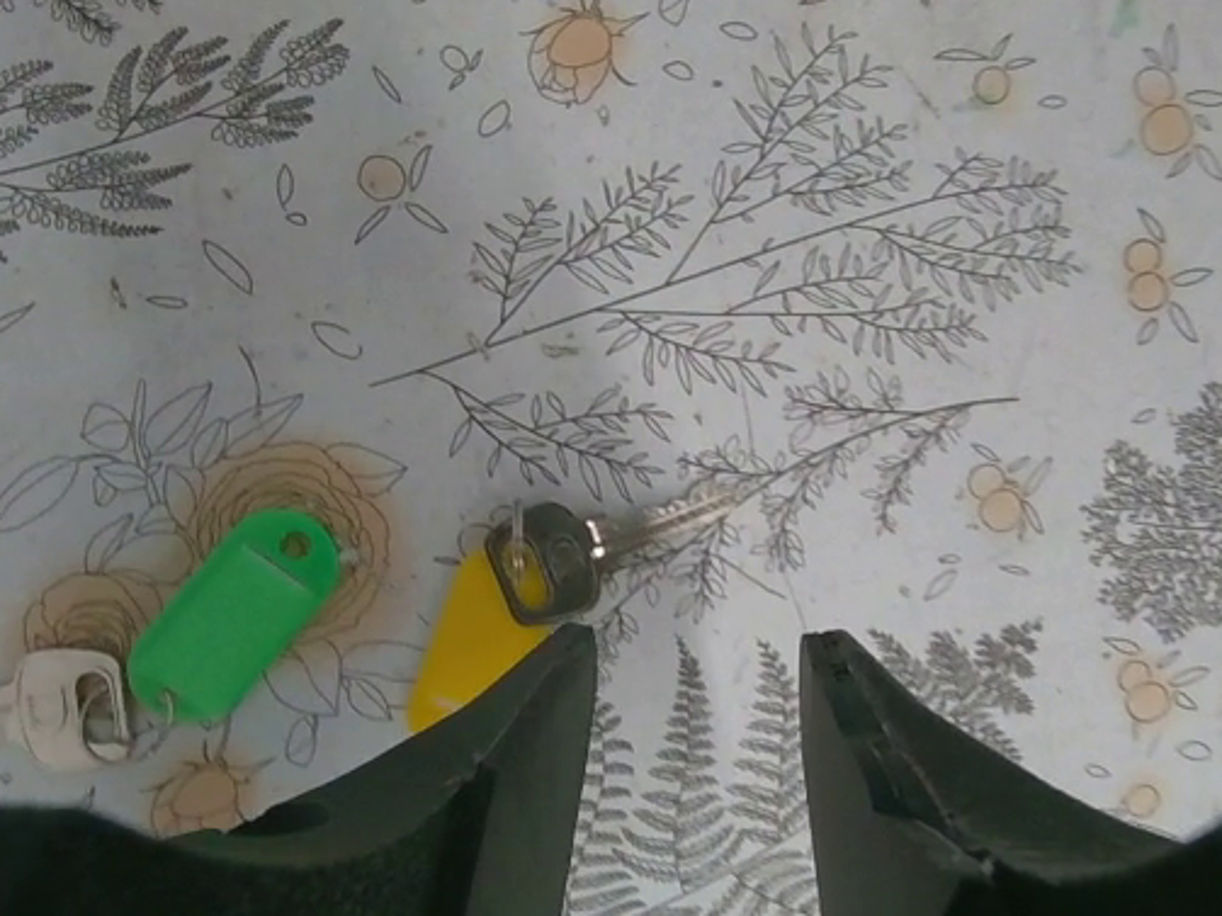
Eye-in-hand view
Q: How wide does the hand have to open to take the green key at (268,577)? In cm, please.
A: 2.2
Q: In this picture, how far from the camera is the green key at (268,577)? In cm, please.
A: 18.8
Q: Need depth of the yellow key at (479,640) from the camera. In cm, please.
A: 19.6
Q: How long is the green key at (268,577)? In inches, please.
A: 2.0
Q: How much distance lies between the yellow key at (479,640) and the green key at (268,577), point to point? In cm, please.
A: 4.3
